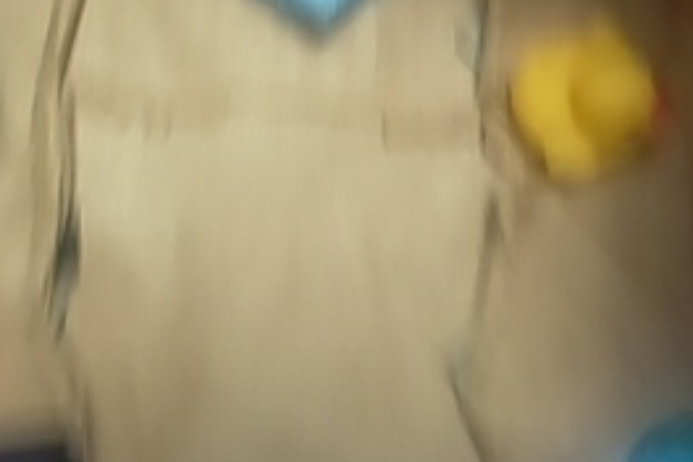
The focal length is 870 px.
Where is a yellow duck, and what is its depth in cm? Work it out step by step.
Location: (584, 90)
Endpoints: (520, 134), (649, 69)
Size in the image = sqrt((649 - 520)^2 + (134 - 69)^2) = 144 px
Actual size ≈ 3.1 cm
Depth = focal length * actual size / size in the image = 870 * 3.1 / 144 = 18.7 cm
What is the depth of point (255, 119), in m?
0.208
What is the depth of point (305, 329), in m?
0.205
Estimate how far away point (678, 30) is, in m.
0.206
